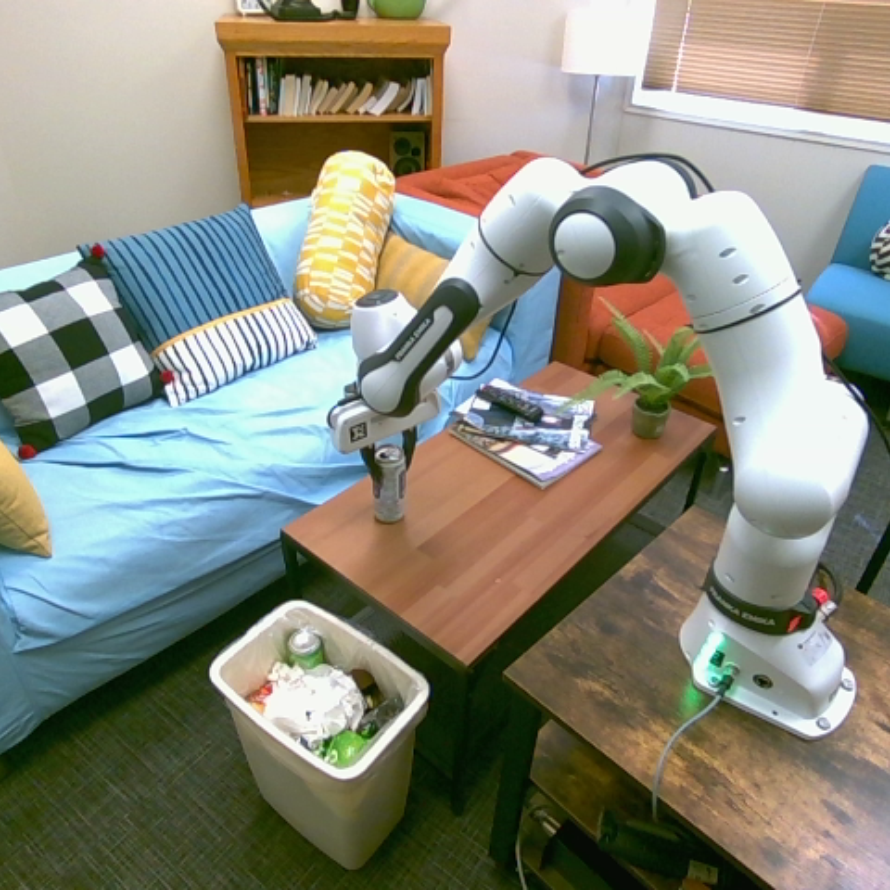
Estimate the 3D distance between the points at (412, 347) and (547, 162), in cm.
28.3
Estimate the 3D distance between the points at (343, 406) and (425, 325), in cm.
28.0
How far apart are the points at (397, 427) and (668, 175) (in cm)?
60.9
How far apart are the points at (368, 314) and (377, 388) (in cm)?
13.1
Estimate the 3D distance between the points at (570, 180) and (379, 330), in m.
0.378
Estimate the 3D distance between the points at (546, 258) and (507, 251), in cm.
4.7
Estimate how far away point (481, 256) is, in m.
0.903
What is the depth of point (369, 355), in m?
1.124
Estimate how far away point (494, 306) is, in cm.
93.0
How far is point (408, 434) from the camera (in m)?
1.280
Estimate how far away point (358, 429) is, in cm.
120.1
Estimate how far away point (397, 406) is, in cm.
103.3
